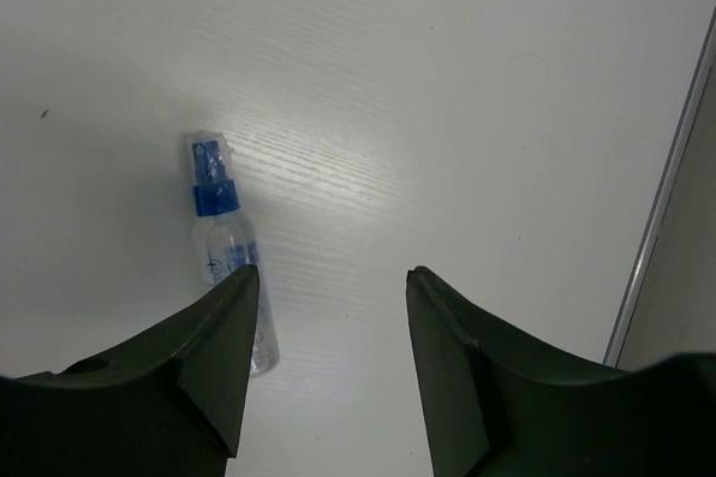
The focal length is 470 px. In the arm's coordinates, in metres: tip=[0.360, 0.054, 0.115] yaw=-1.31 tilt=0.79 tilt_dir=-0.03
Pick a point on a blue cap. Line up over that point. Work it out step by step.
Blue cap: pixel (215, 192)
Spot straight below the gripper: (269, 217)
Gap right in the picture: about -0.031 m
Gap up in the picture: about 0.016 m
Picture right, in the arm's axes = (cos(yaw), sin(yaw)) = (cos(-1.31), sin(-1.31)) = (0.258, -0.966)
Picture up, in the arm's axes = (-sin(yaw), cos(yaw)) = (0.966, 0.258)
Move = gap right * picture right + gap up * picture up = -0.031 * (0.258, -0.966) + 0.016 * (0.966, 0.258) = (0.007, 0.034) m
Target = tip + move = (0.360, 0.054) + (0.007, 0.034) = (0.367, 0.088) m
Length of the move = sqrt(0.007^2 + 0.034^2) = 0.035 m
Lined up to begin with (within 0.02 m)? 0.035 >= 0.02, so no
